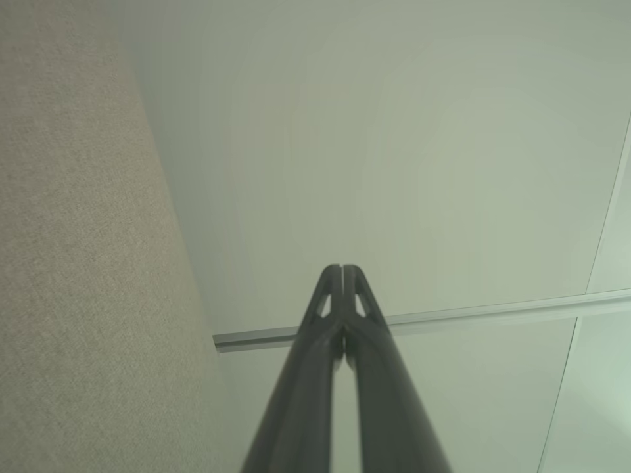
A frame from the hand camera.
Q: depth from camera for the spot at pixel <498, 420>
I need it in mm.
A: About 946 mm
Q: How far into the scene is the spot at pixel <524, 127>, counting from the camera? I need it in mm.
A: About 634 mm
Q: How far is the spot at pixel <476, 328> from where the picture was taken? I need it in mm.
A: About 823 mm
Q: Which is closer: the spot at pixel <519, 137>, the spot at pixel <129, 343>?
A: The spot at pixel <129, 343>
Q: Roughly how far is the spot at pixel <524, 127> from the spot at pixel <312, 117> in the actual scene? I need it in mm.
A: About 441 mm
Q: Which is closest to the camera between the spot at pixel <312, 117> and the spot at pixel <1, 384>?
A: The spot at pixel <1, 384>
